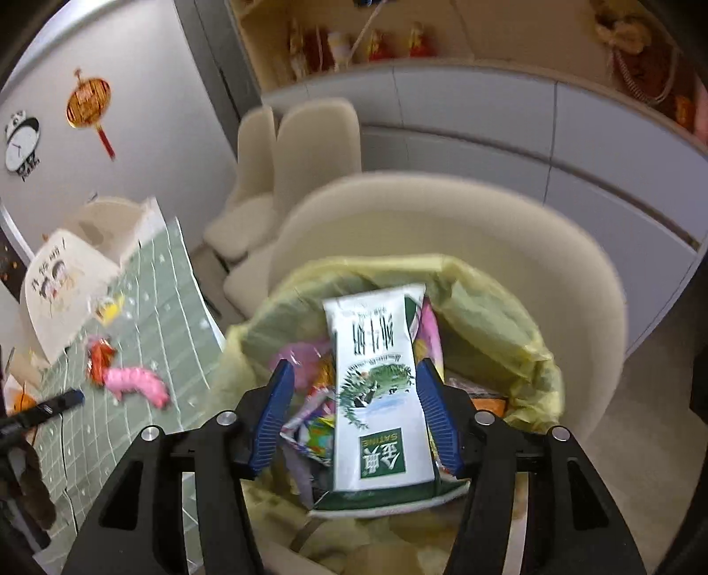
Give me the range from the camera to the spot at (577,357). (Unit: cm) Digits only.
14.8
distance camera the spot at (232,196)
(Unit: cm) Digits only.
134.5
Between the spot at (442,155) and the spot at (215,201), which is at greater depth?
spot at (215,201)
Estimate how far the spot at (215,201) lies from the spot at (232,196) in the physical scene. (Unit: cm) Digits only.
76.0
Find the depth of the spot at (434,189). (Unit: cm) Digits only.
19.9
